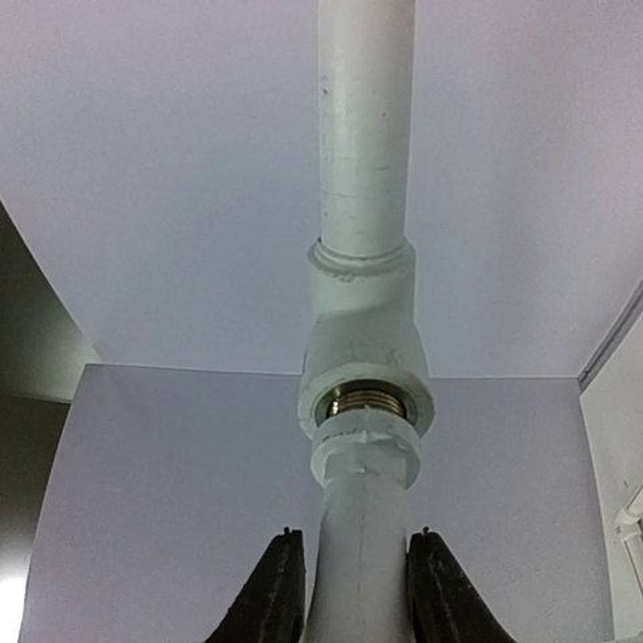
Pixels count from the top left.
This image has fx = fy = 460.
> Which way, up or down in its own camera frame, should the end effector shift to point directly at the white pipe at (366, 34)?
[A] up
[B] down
[A]
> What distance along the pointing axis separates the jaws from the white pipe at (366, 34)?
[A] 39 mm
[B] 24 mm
[A]
